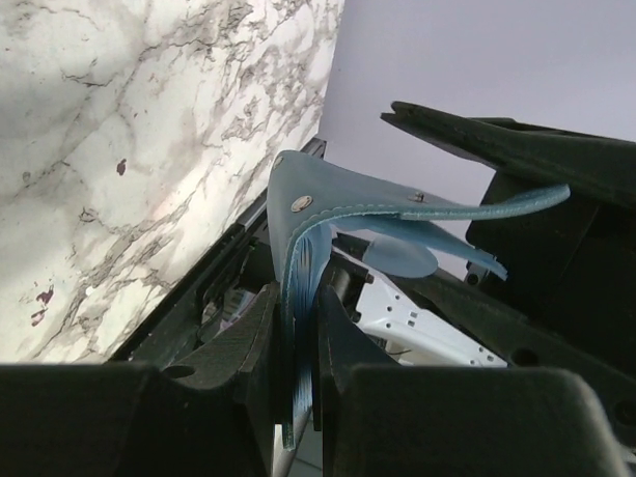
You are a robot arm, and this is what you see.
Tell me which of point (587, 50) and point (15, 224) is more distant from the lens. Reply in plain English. Point (587, 50), by depth.
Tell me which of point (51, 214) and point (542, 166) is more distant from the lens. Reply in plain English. Point (51, 214), by depth.
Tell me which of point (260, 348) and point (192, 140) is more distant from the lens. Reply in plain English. Point (192, 140), by depth.
